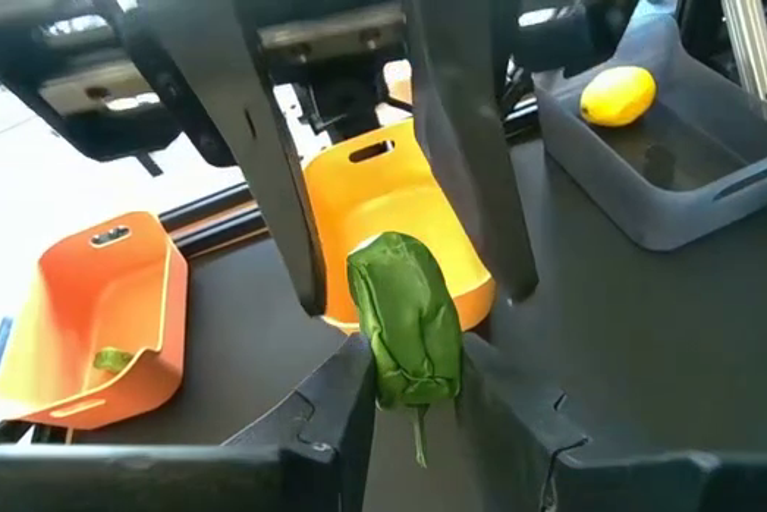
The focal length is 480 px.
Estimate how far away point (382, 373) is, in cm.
9.4
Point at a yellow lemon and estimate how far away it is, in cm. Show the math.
Pixel: (616, 97)
Opposite edges: (581, 96), (654, 96)
Size in the image = 654 - 581 = 73 px
Actual size ~ 6.3 cm
Depth = focal length * actual size / size in the image = 480 * 6.3 / 73 = 41.4 cm
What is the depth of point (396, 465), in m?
0.344
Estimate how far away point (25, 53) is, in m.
0.116
